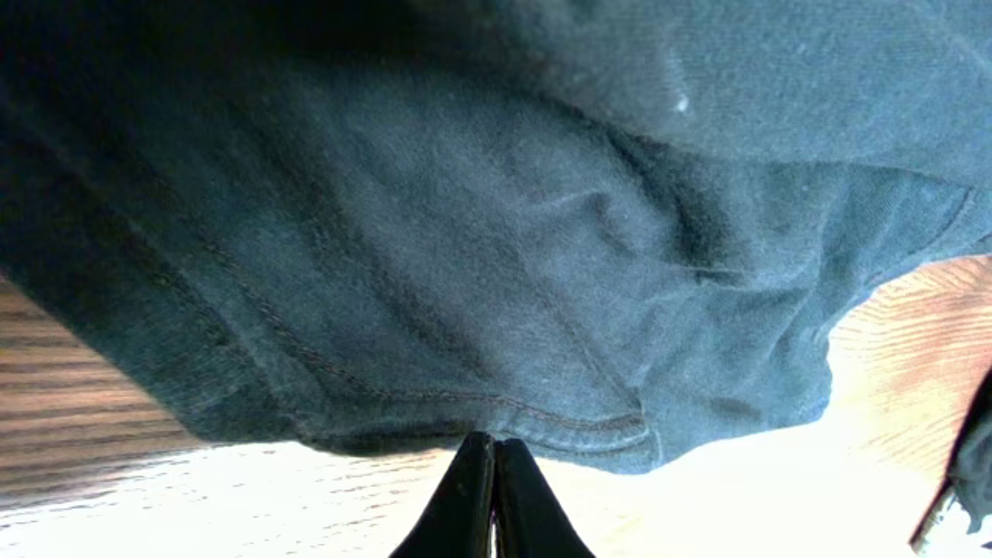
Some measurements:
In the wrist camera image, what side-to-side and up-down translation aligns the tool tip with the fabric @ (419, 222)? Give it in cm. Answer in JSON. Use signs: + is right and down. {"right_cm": -1.3, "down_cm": -4.2}
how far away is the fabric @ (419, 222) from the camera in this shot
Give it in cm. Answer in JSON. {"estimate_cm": 8.9}
